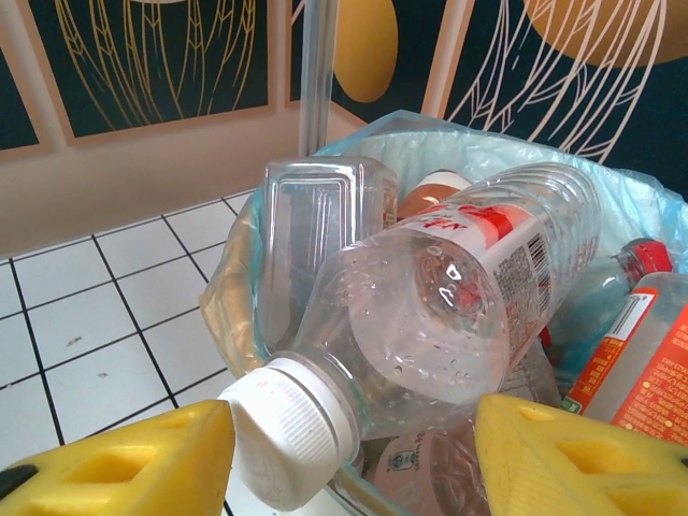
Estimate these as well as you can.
Prompt: Is the white-capped bottle seen at (x=461, y=289) less than 200 mm from the camera? (Y/N)
Response: Y

Prompt: Which of the two, the orange-labelled bottle seen at (x=645, y=366) or pixel (x=94, y=321), is further from the camera? Reply in plain English.
Response: Probably pixel (x=94, y=321).

Prompt: Distance from camera: which is greater, the orange cap seen at (x=430, y=191) or the square-based bottle seen at (x=324, y=226)? Reply in plain English.
Response: I think the orange cap.

Prompt: For this image, determine the depth of the red-capped bottle seen at (x=642, y=258). Reply in plain English.
Response: 253 mm, roughly.

Prompt: What's the camera depth reading for pixel (x=100, y=116)? Reply in plain English.
Response: The camera is 597 mm from pixel (x=100, y=116).

Prompt: how far is the light blue-green bag seen at (x=633, y=204) from the square-based bottle seen at (x=324, y=226) in real life
Reply in plain English.
Response: approx 206 mm

